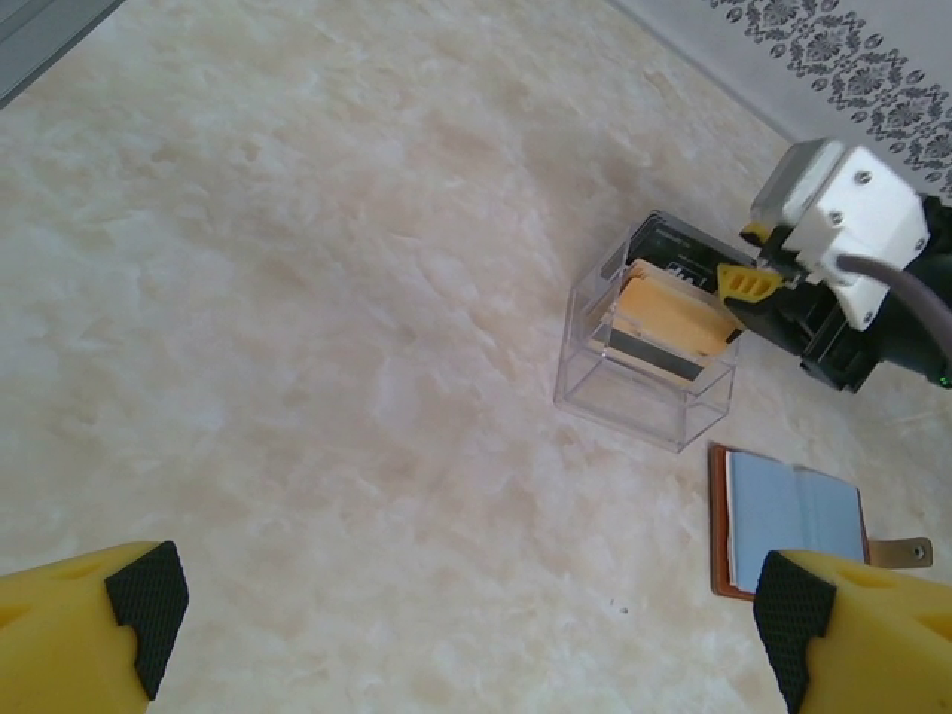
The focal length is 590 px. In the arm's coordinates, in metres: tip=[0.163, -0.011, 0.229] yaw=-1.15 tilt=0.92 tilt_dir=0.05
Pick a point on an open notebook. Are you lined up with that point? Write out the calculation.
Open notebook: pixel (796, 512)
Going straight down, the gripper lands at: (271, 588)
Error right in the image ≈ 0.361 m
Error up in the image ≈ 0.055 m
Image right, in the arm's axes = (cos(yaw), sin(yaw)) = (cos(-1.15), sin(-1.15)) = (0.408, -0.913)
Image up, in the arm's axes = (-sin(yaw), cos(yaw)) = (0.913, 0.408)
Move = error right · image right + error up · image up = 0.361 · (0.408, -0.913) + 0.055 · (0.913, 0.408) = (0.198, -0.307) m
New position = tip + move = (0.163, -0.011) + (0.198, -0.307) = (0.361, -0.318) m
Distance to move = √(0.198² + (-0.307)²) = 0.365 m
Lined up (within 0.02 m)? 0.365 ≥ 0.02, so no
